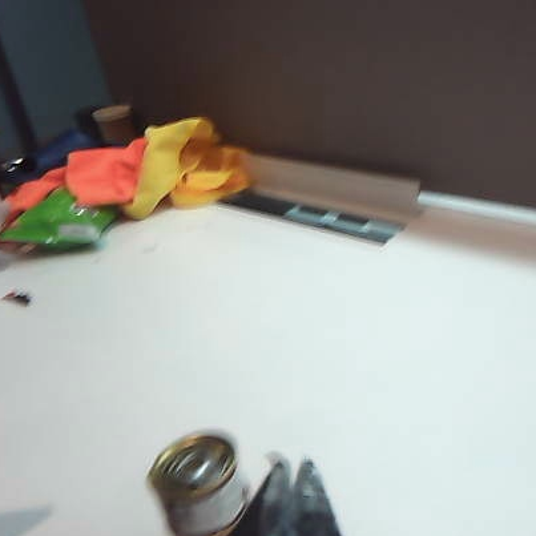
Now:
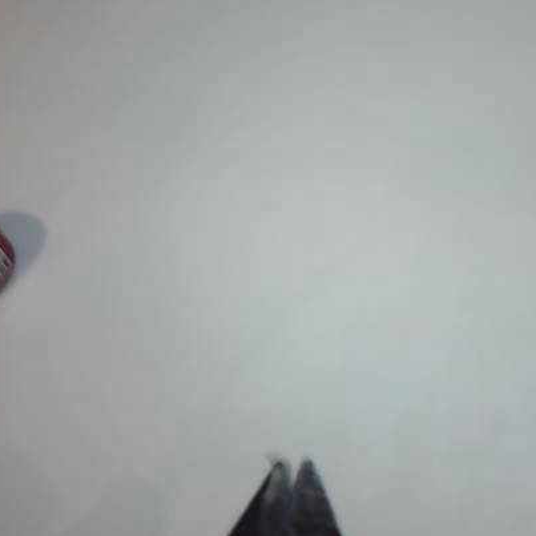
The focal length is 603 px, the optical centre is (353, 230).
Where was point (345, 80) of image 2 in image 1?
[494, 455]
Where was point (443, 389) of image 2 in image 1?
out of view
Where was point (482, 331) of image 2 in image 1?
out of view
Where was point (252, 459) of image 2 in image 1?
out of view
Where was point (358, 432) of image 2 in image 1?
out of view
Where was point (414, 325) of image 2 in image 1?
out of view
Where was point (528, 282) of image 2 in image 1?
out of view
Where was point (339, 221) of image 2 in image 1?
out of view
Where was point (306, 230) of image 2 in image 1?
out of view
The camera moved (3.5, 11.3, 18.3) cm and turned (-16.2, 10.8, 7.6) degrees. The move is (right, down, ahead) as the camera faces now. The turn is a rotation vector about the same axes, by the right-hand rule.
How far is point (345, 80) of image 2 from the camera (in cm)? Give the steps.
Match in image 1: (494, 455)
Lens distortion: small
Without the rotation = (494, 455) rotated by (16.2, -10.8, -7.6) degrees = (388, 260)
Parallax in y = 260 - 80 = 180 px
Pixels from centre = 260 - 230 = 30 px
Depth = (focal length * move down - pixels from centre * move ahead) / parallax = (603 * 11.3 - 30 * 18.3) / 180 = (6813.9 - 549) / 180 = 6264.9 / 180 = 34.8 cm
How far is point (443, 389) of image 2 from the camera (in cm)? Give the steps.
Match in image 1: out of view, so can't triangulate
Depth ~ 20.5 cm
